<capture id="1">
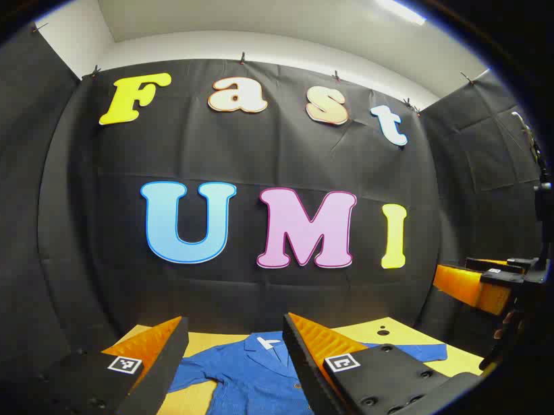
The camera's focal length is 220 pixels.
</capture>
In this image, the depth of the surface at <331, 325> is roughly 78 centimeters.
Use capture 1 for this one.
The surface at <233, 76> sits 80 centimeters from the camera.
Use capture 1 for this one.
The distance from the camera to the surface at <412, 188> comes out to 95 centimeters.
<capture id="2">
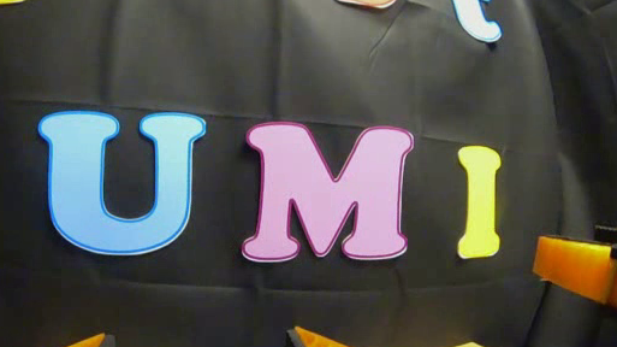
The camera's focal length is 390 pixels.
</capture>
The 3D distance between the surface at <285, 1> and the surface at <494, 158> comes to 72 centimeters.
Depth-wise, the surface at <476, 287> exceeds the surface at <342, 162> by 13 centimeters.
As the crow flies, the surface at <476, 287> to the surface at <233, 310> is 67 centimeters.
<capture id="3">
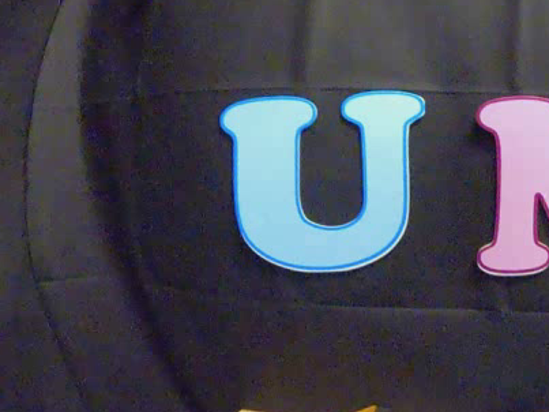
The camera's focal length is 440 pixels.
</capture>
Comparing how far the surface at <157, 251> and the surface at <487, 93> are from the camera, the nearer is the surface at <487, 93>.
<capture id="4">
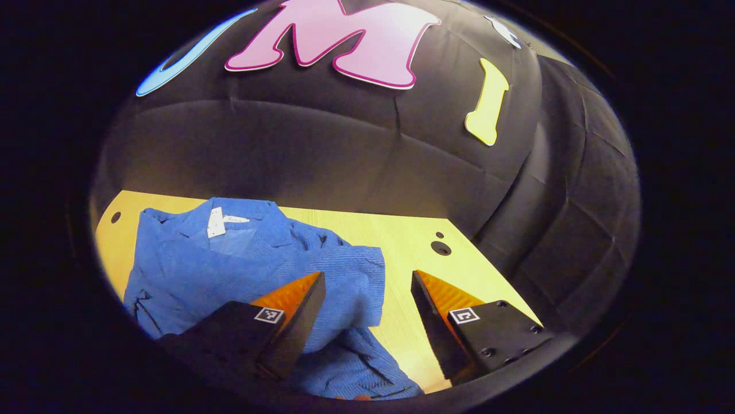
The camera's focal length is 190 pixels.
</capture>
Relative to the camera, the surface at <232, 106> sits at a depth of 21 centimeters.
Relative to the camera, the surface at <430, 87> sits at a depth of 28 centimeters.
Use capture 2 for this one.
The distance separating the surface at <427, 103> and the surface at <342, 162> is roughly 30 centimeters.
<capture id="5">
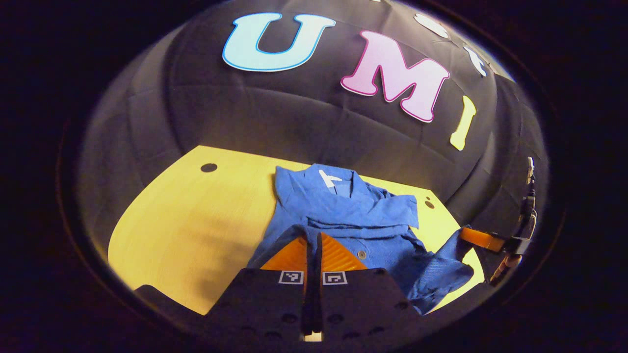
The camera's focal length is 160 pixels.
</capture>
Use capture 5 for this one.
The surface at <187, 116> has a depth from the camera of 40 centimeters.
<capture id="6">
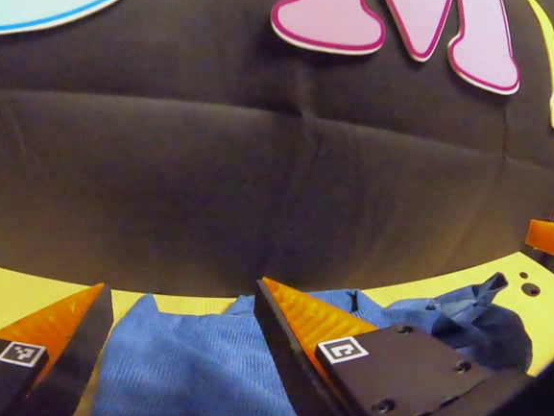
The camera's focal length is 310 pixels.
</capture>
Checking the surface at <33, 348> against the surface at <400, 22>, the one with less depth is the surface at <33, 348>.
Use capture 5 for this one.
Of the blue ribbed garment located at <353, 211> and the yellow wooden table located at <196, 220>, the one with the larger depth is the blue ribbed garment.
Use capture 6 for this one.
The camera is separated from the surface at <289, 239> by 36 centimeters.
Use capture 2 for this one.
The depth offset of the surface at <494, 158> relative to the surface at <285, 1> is 18 centimeters.
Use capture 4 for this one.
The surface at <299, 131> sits 29 centimeters from the camera.
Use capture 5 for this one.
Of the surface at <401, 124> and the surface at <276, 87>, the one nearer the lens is the surface at <276, 87>.
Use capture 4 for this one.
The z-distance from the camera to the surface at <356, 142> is 33 centimeters.
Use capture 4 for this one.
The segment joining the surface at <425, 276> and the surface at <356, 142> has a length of 30 centimeters.
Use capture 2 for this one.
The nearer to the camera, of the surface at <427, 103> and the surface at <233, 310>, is the surface at <233, 310>.
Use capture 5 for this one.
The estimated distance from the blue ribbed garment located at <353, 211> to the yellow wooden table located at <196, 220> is 34 centimeters.
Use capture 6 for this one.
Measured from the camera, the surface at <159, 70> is 24 centimeters away.
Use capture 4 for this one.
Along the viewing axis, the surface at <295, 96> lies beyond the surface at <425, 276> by 12 centimeters.
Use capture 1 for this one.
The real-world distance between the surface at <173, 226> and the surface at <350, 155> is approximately 78 centimeters.
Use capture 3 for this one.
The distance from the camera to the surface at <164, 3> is 83 centimeters.
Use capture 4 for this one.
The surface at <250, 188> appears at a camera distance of 33 centimeters.
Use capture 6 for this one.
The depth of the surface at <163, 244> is 32 centimeters.
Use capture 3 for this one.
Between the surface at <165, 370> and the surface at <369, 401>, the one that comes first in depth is the surface at <369, 401>.
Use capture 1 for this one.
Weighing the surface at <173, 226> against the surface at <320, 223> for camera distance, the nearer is the surface at <173, 226>.
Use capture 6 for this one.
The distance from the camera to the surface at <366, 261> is 42 centimeters.
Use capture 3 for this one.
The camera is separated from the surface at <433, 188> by 64 centimeters.
